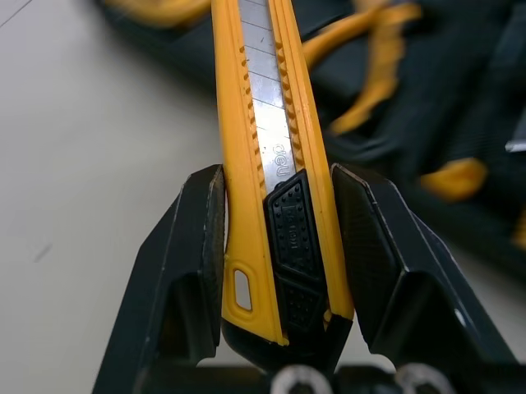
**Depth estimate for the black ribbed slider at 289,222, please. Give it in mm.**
91mm

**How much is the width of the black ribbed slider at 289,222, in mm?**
13mm

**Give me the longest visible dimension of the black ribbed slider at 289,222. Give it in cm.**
4.2cm

